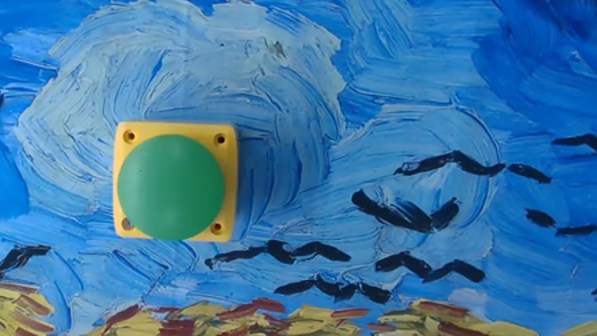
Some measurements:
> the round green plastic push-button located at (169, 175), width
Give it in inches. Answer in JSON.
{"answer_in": 2.3}
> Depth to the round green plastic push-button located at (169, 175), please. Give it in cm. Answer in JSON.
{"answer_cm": 33.0}
